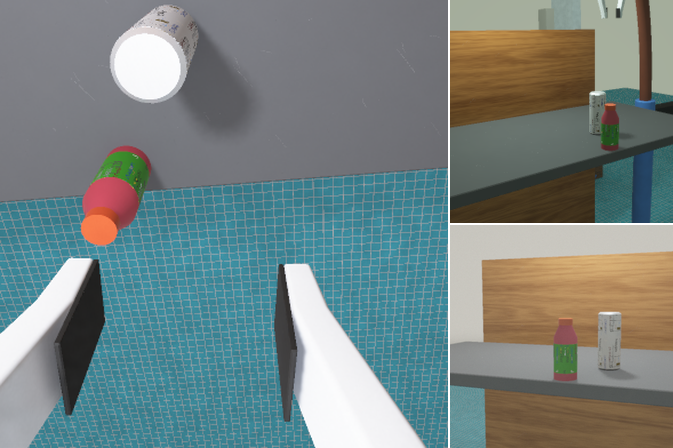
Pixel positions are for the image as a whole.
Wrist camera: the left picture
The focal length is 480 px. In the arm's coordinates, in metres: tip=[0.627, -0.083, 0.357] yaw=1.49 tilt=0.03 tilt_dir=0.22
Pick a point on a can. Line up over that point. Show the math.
Can: at (155, 55)
Spot straight below the gripper: (220, 41)
Offset right in the picture ≈ -0.041 m
Offset up in the picture ≈ 0.014 m (as if seen from straight overhead; perspective puts the point's pixel below the landing spot)
Picture right, in the arm's axes = (cos(yaw), sin(yaw)) = (cos(1.49), sin(1.49)) = (0.081, 0.997)
Picture up, in the arm's axes = (-sin(yaw), cos(yaw)) = (-0.997, 0.081)
Move = offset right * picture right + offset up * picture up = -0.041 * (0.081, 0.997) + 0.014 * (-0.997, 0.081) = (-0.017, -0.040) m
New position = tip + move = (0.627, -0.083) + (-0.017, -0.040) = (0.610, -0.123) m
Distance to move = sqrt((-0.017)^2 + (-0.040)^2) = 0.043 m
Lined up already (within 0.02 m)? 0.043 >= 0.02, so no
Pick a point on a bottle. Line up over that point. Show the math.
Bottle: at (114, 194)
Spot straight below the gripper: (220, 41)
Offset right in the picture ≈ -0.087 m
Offset up in the picture ≈ -0.114 m
Picture right, in the arm's axes = (cos(yaw), sin(yaw)) = (cos(1.49), sin(1.49)) = (0.081, 0.997)
Picture up, in the arm's axes = (-sin(yaw), cos(yaw)) = (-0.997, 0.081)
Move = offset right * picture right + offset up * picture up = -0.087 * (0.081, 0.997) + (-0.114) * (-0.997, 0.081) = (0.107, -0.096) m
New position = tip + move = (0.627, -0.083) + (0.107, -0.096) = (0.734, -0.179) m
Distance to move = sqrt(0.107^2 + (-0.096)^2) = 0.144 m
Lined up already (within 0.02 m)? 0.144 >= 0.02, so no
